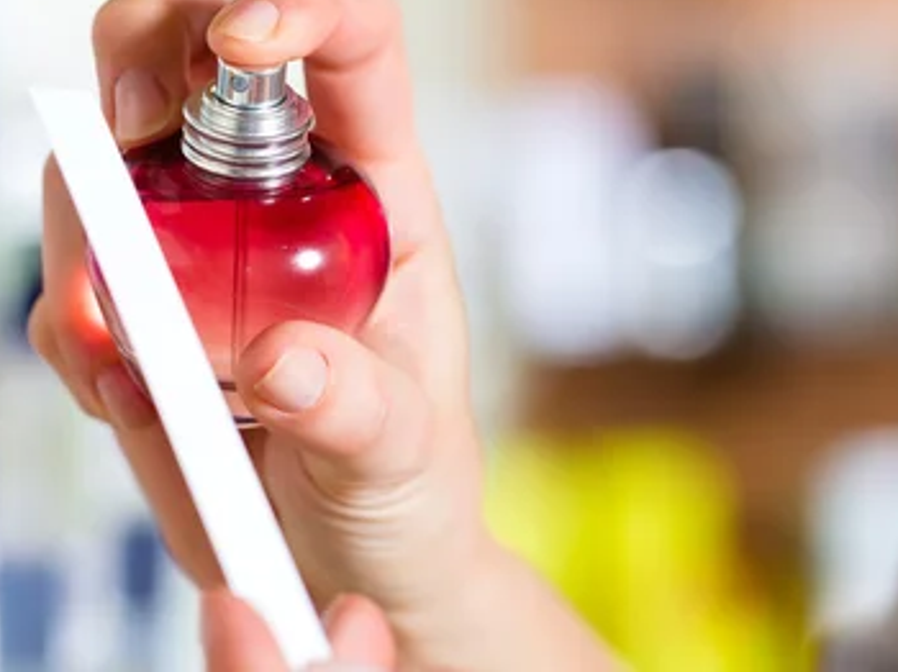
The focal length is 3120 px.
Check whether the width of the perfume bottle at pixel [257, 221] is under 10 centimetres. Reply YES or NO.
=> YES
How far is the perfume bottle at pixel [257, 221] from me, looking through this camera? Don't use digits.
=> seventy-three centimetres
